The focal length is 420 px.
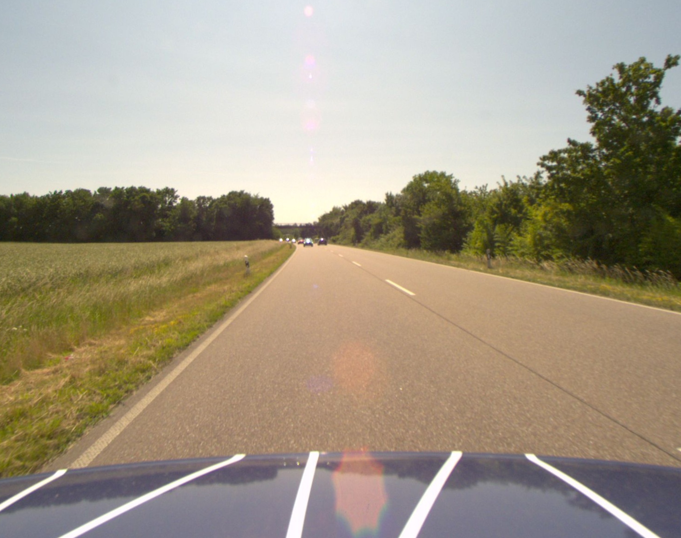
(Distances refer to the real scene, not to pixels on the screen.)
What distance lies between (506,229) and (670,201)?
9.34 meters

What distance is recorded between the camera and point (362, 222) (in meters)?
72.1

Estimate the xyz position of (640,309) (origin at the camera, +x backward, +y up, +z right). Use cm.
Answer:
(-910, -81, 608)

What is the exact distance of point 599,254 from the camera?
17.2 meters

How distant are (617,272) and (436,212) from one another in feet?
65.8

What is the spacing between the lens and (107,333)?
8531 millimetres

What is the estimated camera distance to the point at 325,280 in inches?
631

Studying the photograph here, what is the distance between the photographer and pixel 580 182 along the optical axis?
16.6m

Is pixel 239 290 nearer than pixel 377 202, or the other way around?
pixel 239 290

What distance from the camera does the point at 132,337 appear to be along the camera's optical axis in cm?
792

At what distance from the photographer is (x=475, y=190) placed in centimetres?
4347

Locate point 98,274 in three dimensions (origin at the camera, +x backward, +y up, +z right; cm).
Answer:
(-1534, -19, -918)

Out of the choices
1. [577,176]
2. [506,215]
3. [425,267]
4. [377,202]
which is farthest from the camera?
[377,202]

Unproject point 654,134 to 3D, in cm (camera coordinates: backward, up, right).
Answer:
(-1491, 463, 1069)

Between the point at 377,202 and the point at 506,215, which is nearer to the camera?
the point at 506,215

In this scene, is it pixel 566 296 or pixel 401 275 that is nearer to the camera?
pixel 566 296

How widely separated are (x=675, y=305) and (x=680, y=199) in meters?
7.27

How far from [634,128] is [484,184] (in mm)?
27230

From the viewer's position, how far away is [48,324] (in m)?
8.37

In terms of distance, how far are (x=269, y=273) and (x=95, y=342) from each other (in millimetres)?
11483

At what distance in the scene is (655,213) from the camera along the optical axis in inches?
614

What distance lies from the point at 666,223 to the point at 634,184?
2.19 m

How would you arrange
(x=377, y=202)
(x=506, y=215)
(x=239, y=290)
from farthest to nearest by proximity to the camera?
1. (x=377, y=202)
2. (x=506, y=215)
3. (x=239, y=290)
